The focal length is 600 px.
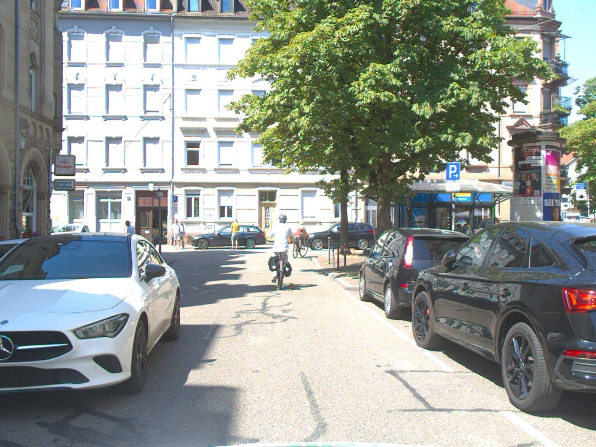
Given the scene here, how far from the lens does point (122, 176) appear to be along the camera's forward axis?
42830 mm

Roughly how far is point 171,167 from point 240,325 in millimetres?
34945

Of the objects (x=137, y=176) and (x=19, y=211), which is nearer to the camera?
(x=19, y=211)

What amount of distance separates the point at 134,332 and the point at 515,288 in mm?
3427

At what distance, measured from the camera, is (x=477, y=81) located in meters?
14.7

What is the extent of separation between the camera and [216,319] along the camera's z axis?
1021 centimetres

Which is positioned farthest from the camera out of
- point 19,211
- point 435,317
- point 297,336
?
point 19,211

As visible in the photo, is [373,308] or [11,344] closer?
[11,344]

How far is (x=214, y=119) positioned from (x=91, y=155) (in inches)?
355

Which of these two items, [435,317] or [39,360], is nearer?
[39,360]

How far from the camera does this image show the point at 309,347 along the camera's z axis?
25.6ft

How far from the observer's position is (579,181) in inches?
1082

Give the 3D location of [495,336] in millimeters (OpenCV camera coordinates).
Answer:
(1926, 1044, 5842)

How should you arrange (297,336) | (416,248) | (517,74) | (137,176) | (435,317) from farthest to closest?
1. (137,176)
2. (517,74)
3. (416,248)
4. (297,336)
5. (435,317)

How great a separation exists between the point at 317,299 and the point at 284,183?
30.5 meters

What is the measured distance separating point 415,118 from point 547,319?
40.0 ft

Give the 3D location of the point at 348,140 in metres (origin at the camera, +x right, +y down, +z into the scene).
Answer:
(1.48, -2.34, 17.83)

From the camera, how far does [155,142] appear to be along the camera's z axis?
43.2 m

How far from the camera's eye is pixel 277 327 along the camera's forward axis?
9.33 metres

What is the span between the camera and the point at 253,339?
8.19m

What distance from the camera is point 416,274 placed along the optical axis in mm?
10321

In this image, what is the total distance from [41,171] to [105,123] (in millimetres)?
20604

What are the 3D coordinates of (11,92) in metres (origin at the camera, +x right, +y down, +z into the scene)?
(-9.62, -4.18, 20.25)
